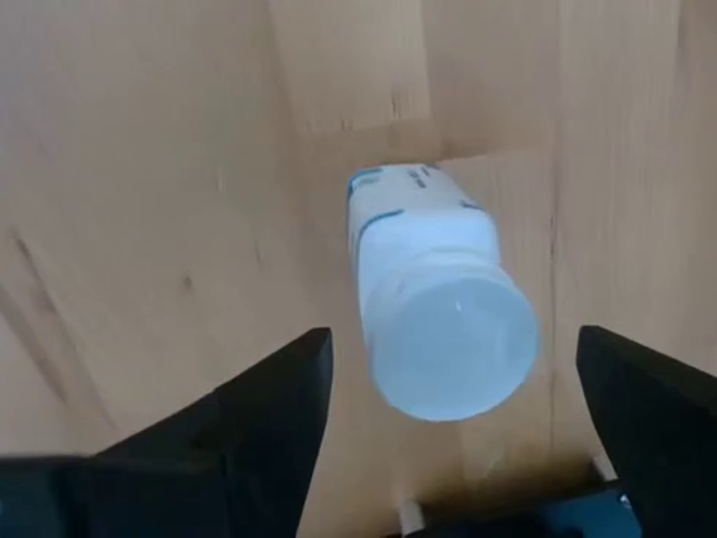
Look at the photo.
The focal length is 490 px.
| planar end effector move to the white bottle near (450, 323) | 0.3 cm to the left, then 0.8 cm up. |
